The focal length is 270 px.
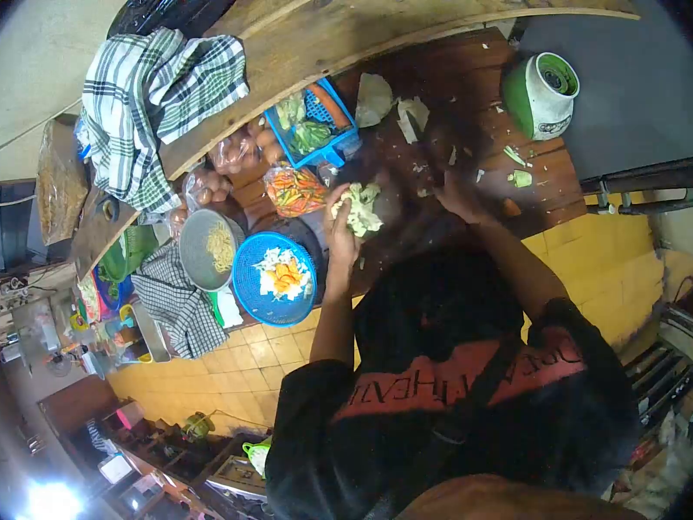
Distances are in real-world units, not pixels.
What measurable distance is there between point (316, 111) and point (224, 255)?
488 mm

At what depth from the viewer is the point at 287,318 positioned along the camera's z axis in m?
0.66

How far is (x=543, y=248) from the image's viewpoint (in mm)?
1158

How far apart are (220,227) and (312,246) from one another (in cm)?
29.3

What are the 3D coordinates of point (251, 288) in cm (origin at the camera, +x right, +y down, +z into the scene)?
(-25.1, 7.6, 67.7)

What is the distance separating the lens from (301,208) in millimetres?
635

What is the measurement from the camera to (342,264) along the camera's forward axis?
469mm

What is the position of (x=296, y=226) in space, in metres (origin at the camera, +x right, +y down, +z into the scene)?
(-0.133, -0.090, 0.700)

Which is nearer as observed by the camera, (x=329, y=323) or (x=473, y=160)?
(x=329, y=323)

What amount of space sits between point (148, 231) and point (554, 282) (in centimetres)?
116.1

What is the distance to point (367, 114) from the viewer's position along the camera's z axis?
0.55m

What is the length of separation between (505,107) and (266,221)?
2.328ft

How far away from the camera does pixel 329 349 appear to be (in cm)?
46.5

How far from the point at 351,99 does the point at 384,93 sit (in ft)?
0.39

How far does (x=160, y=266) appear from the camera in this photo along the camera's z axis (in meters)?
0.73

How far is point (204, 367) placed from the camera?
6.229 feet

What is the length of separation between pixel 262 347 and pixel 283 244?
125.7 cm

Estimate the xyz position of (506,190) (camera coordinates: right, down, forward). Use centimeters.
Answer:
(38.1, -16.7, 54.1)

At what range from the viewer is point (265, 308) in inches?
26.21
